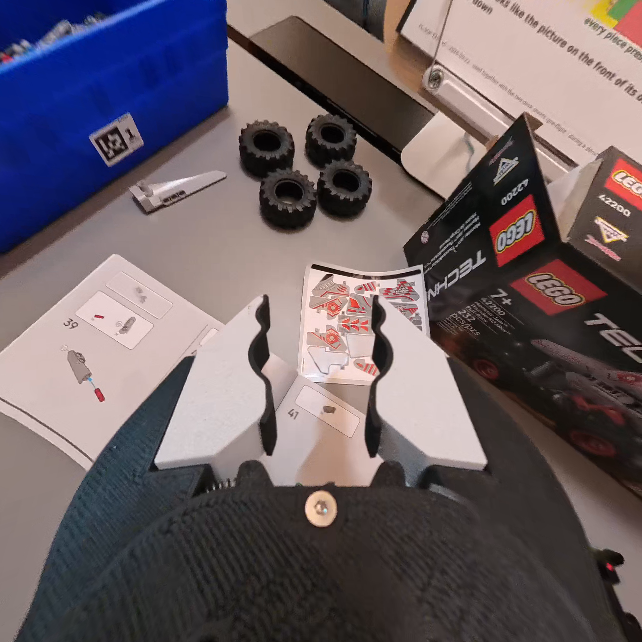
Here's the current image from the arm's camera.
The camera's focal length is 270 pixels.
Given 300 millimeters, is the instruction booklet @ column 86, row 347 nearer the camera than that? Yes
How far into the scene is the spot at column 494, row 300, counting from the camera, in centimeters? 17.9 centimeters
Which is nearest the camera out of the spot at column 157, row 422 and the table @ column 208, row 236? The spot at column 157, row 422
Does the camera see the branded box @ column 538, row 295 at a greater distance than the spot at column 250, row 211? No
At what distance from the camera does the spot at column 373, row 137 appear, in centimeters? 33.8 centimeters
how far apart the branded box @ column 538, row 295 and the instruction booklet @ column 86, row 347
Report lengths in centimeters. 31.0 centimeters
